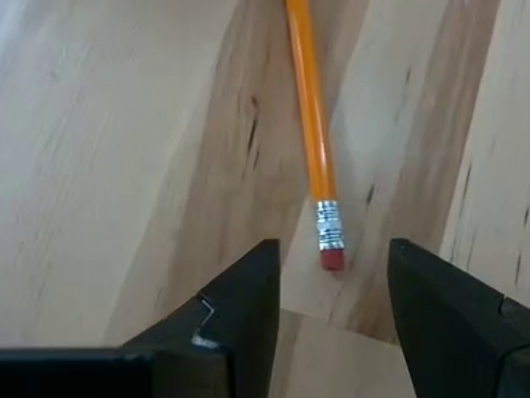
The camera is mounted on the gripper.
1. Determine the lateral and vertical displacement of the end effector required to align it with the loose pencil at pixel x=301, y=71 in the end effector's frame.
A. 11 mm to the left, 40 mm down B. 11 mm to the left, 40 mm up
B. 11 mm to the left, 40 mm up
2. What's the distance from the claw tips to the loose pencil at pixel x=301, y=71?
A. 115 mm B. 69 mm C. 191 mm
B. 69 mm
